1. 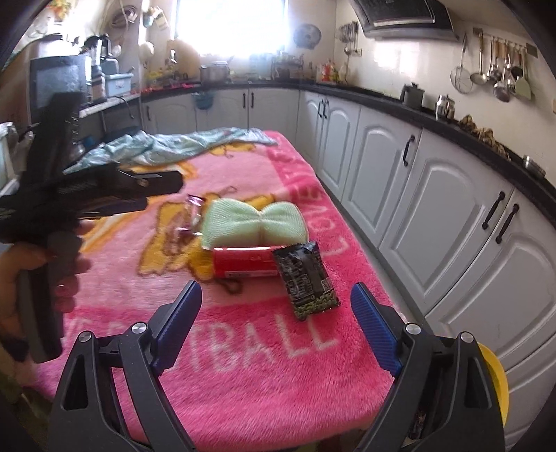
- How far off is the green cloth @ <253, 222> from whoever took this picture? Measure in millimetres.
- 254 mm
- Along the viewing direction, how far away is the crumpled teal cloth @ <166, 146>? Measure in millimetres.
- 519 mm
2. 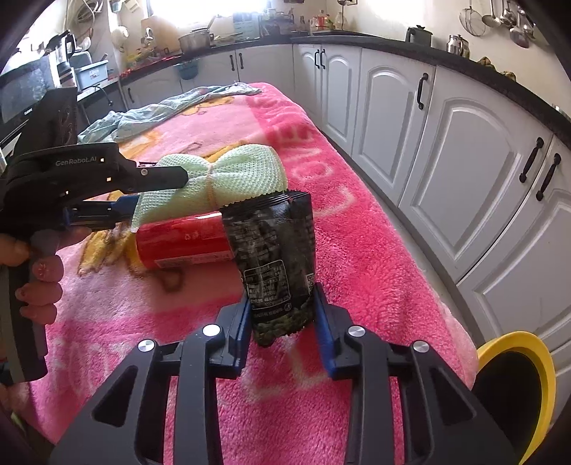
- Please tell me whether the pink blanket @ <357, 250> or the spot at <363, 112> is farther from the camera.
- the spot at <363, 112>
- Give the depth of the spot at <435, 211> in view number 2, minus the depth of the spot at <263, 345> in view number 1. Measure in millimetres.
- 436 mm
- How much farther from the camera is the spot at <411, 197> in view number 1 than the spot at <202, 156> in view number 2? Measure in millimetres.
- 432 mm
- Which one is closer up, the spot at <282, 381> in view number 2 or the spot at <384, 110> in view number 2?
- the spot at <282, 381> in view number 2
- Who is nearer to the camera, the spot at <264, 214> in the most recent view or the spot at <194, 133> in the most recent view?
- the spot at <264, 214> in the most recent view
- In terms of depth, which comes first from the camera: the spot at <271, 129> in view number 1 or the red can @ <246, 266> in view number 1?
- the red can @ <246, 266> in view number 1
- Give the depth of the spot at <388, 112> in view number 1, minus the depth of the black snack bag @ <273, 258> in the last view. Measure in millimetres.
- 579 mm
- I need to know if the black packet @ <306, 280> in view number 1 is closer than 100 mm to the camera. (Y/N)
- N
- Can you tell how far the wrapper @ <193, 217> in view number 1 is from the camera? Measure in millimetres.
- 296 mm
